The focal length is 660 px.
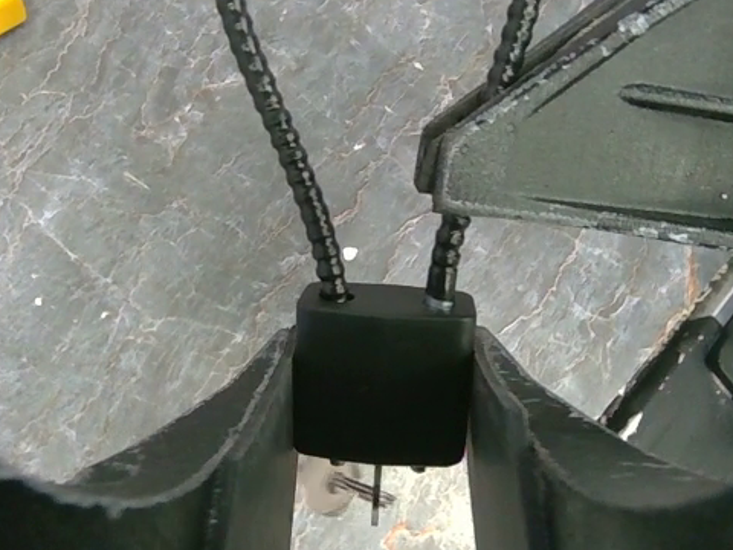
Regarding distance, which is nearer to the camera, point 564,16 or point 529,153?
point 529,153

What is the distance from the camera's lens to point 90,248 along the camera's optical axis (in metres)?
0.29

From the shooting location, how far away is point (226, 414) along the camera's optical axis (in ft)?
0.32

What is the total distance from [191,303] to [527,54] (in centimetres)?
21.2

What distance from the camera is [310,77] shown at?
0.33 meters

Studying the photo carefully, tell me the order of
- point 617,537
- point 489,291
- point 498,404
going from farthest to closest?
point 489,291, point 498,404, point 617,537

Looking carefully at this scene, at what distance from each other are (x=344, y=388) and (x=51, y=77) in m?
0.24

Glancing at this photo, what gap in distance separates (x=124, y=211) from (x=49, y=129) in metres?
0.05

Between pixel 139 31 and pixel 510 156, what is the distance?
0.841ft

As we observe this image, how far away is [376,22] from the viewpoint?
1.138 feet

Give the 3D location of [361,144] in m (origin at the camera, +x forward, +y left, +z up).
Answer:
(0.332, 0.002, 0.066)

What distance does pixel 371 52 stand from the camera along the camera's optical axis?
0.34m

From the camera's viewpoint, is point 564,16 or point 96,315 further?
point 564,16

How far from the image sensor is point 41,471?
267 millimetres

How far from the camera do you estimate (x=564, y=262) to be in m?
0.35

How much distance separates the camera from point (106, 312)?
11.19 inches

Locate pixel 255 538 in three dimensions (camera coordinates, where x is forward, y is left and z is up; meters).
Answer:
(0.087, 0.014, -0.034)

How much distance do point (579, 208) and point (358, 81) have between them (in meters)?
0.24

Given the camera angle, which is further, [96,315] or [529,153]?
[96,315]

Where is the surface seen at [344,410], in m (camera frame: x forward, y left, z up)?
(0.127, 0.004, -0.026)

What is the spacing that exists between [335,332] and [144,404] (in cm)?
18.4

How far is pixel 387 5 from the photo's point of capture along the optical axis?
35.0cm

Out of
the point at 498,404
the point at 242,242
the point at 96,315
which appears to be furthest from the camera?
the point at 242,242
